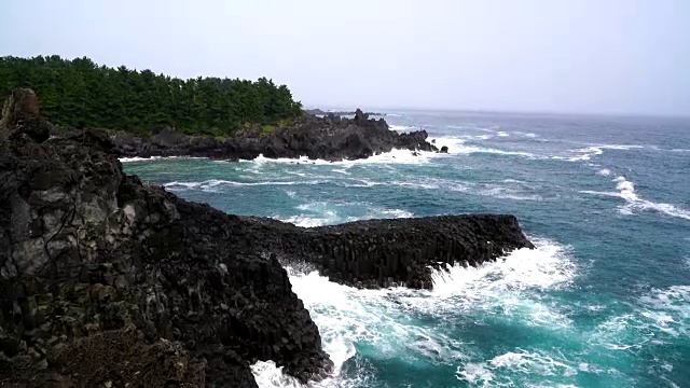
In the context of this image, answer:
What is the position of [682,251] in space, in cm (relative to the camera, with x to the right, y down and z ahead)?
(3139, 536, 4722)

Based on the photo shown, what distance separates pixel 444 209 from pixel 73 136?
1650 inches

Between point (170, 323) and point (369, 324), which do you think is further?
point (369, 324)

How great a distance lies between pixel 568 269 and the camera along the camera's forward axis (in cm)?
4156

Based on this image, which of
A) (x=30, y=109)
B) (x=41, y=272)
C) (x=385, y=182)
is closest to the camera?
(x=41, y=272)

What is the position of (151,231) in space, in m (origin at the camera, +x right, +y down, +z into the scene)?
(-9.85, 1.89, 25.89)

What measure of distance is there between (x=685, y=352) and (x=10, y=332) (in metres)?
33.8

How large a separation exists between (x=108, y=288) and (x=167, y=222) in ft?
20.6

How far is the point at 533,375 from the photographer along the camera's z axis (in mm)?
26672

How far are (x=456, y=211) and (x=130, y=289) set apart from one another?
4225cm

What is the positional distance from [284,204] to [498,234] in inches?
1012

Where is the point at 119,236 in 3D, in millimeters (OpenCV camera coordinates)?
(-10349, 1951, 23297)

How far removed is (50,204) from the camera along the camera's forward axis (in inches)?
800

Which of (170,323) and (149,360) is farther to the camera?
(170,323)

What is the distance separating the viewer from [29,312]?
18.8 metres

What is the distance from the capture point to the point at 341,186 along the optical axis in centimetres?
7181

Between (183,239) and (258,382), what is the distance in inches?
345

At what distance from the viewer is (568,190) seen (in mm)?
73625

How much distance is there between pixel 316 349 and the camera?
88.7ft

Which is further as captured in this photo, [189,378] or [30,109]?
[30,109]

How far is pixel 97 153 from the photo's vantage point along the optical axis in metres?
24.2

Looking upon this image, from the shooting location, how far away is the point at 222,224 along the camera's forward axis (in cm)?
3356

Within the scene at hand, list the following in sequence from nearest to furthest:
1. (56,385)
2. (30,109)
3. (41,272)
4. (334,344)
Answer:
(56,385) < (41,272) < (30,109) < (334,344)
